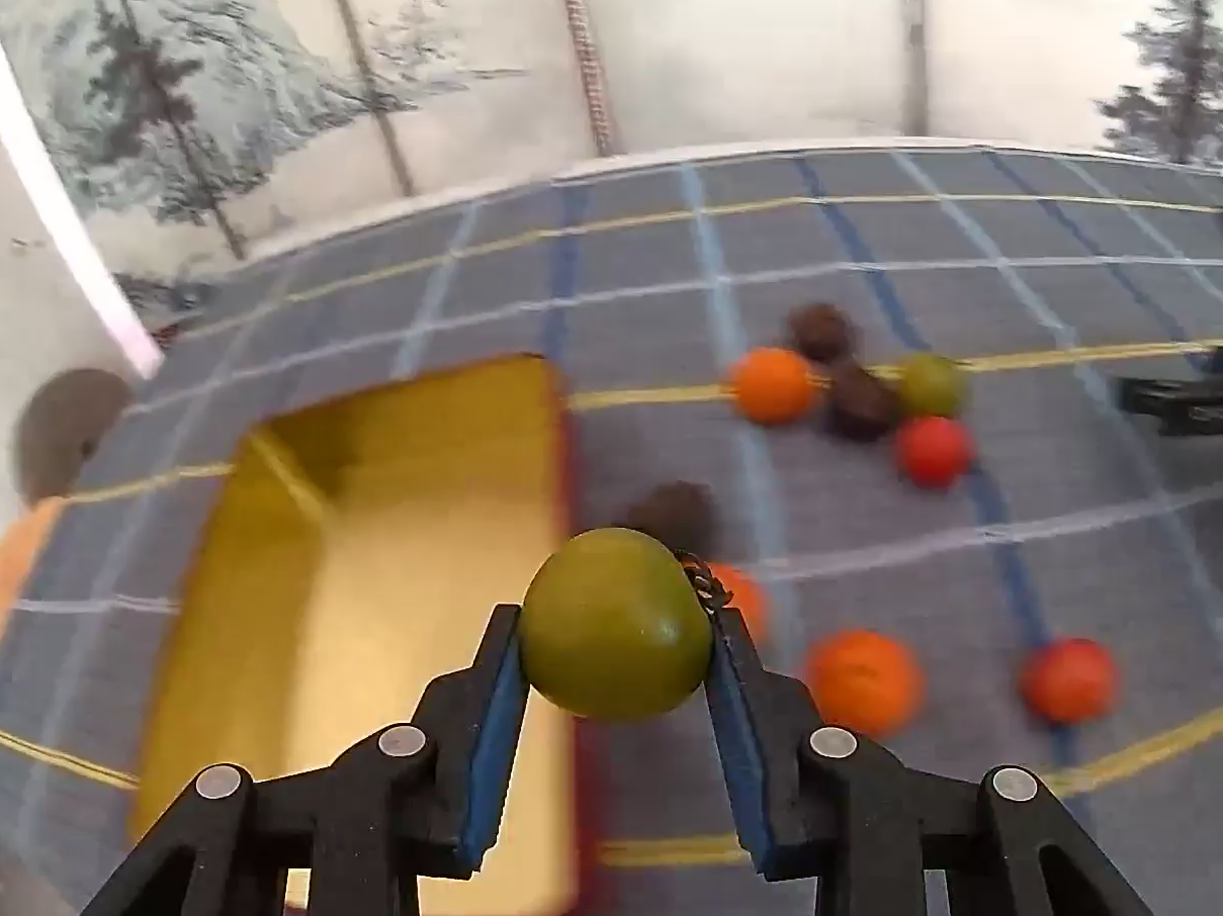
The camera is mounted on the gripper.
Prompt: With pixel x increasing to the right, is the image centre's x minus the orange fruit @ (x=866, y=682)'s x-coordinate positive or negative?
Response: negative

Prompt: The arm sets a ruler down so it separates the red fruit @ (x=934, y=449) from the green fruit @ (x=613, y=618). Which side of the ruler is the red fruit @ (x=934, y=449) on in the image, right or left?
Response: right

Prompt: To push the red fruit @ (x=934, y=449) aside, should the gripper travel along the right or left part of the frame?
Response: right

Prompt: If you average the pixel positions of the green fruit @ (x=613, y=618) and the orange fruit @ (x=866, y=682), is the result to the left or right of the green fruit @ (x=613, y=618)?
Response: right

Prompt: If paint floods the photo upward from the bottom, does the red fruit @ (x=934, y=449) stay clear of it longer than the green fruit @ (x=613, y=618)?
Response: yes

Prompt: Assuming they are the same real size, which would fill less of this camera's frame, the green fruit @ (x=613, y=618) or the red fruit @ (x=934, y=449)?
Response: the red fruit

